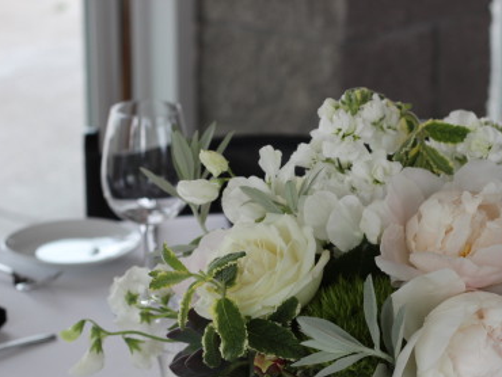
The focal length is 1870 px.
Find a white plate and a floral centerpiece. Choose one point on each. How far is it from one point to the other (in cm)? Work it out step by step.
White plate: pixel (73, 242), depth ≈ 207.7 cm
Floral centerpiece: pixel (388, 288), depth ≈ 134.0 cm
Gap across the image ≈ 32.2 cm
Depth gap = 207.7 − 134.0 = 73.7 cm
Straight-line distance = √(gap across the image² + depth gap²) = √(32.2² + 73.7²) = 80.4 cm
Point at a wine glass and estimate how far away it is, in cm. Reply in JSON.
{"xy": [136, 156], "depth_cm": 189.1}
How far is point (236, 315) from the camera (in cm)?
131.6
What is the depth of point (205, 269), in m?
1.357
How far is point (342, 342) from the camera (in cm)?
130.1
